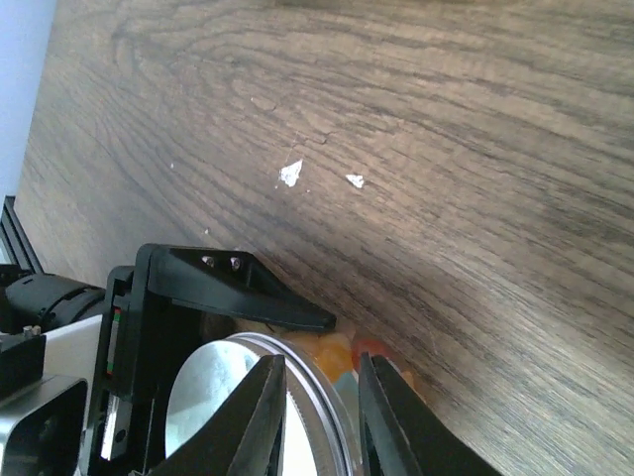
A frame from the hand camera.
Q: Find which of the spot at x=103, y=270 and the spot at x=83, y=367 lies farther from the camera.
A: That's the spot at x=103, y=270.
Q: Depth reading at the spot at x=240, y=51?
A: Close to 9.5 in.
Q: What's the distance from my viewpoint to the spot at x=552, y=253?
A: Around 5.0 in.
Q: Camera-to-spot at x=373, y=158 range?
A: Looks like 6.9 in.
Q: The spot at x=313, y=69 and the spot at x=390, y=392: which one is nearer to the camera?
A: Closer: the spot at x=390, y=392
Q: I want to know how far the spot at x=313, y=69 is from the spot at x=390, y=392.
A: Roughly 6.9 in.
